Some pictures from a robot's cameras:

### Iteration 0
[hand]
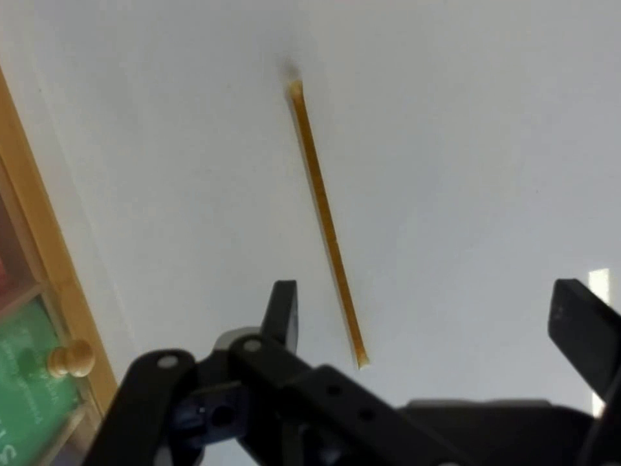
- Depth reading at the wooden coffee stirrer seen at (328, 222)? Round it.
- 0.26m.
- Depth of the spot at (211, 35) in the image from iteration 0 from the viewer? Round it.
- 0.23m.
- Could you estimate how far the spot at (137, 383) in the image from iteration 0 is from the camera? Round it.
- 0.10m.

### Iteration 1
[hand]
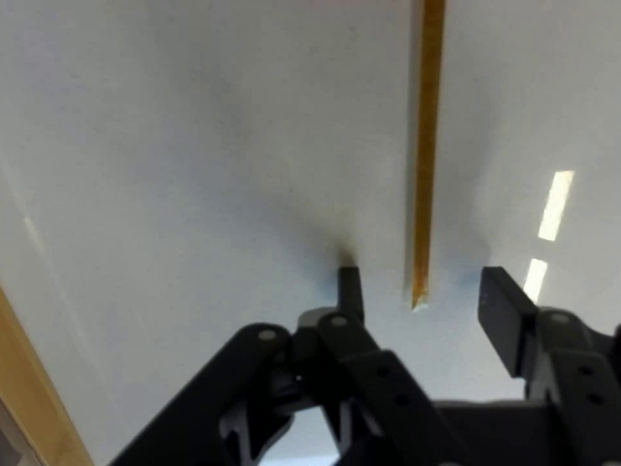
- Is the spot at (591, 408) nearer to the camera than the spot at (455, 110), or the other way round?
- The spot at (591, 408).
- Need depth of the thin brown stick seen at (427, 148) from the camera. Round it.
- 0.14m.
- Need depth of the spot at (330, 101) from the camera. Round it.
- 0.13m.
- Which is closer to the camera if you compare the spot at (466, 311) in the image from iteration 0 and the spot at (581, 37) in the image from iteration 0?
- The spot at (581, 37) in the image from iteration 0.
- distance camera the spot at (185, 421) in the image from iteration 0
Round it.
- 0.10m.
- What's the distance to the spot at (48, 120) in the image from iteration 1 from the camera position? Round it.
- 0.14m.
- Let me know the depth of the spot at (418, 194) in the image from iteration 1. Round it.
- 0.15m.
